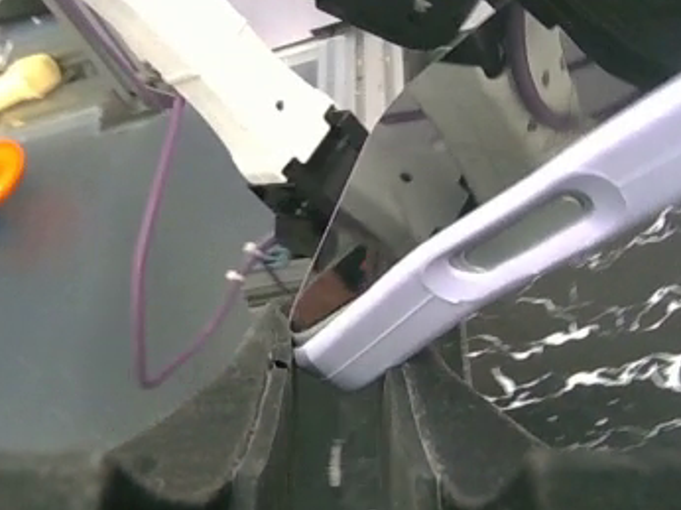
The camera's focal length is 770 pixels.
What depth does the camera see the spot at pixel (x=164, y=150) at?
Roughly 0.793 m
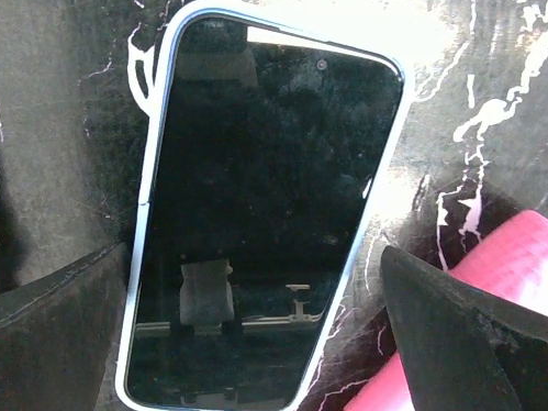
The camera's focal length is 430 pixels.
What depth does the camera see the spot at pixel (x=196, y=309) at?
Roughly 0.158 m
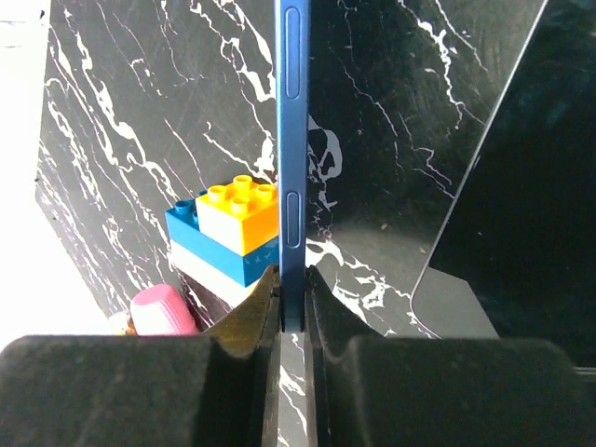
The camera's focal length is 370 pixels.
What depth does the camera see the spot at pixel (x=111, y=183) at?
Roughly 0.321 m
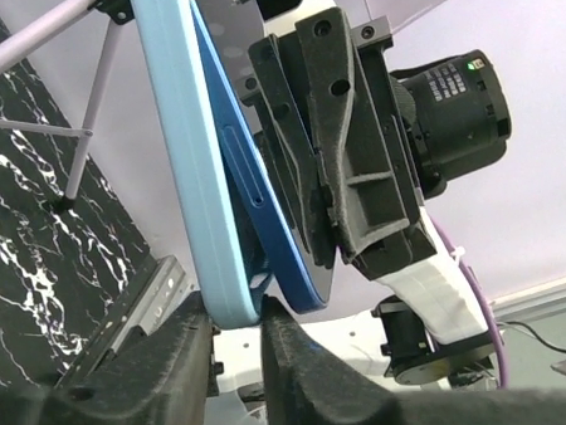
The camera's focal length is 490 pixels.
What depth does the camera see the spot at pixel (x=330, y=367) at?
Roughly 0.090 m
